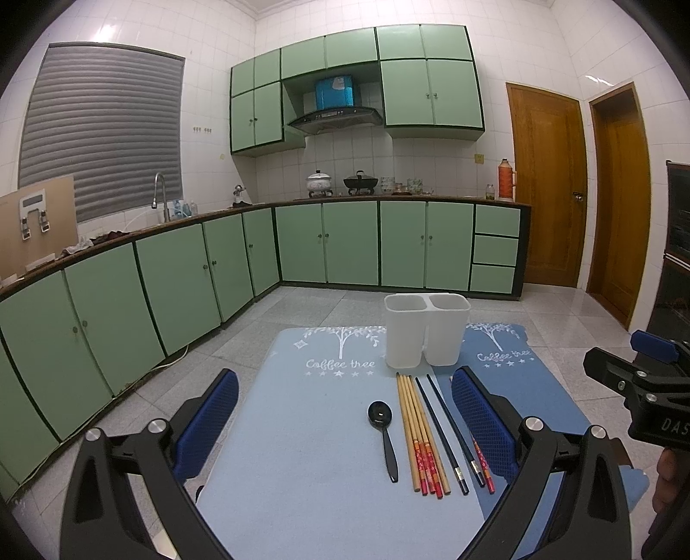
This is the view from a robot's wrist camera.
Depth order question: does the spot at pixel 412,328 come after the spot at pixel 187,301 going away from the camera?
No
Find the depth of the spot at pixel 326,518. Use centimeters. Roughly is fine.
The camera is 21 centimeters from the spot at pixel 326,518.
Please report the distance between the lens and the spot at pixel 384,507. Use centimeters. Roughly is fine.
Looks like 22 centimeters.
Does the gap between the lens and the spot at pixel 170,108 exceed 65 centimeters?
Yes
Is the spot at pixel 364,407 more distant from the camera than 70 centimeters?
No
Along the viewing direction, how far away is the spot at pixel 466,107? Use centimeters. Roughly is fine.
Roughly 149 centimeters from the viewpoint.
